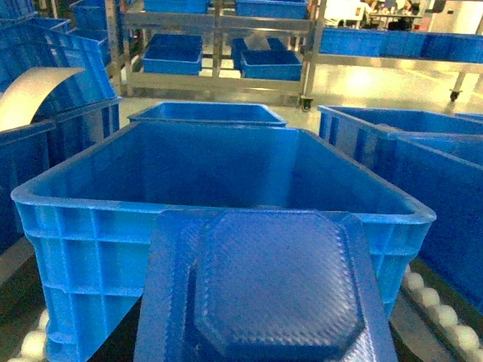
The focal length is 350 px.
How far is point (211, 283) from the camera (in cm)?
6.1
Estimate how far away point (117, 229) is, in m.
0.247
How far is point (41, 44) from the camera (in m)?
0.655
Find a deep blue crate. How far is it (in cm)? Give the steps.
Pixel: (199, 242)
Edges: (142, 309), (382, 309)
Apparent size = 382 - 142 = 240 px
Actual size ≈ 4.5 cm
Depth = focal length × actual size / apparent size = 350 × 4.5 / 240 = 6.6 cm
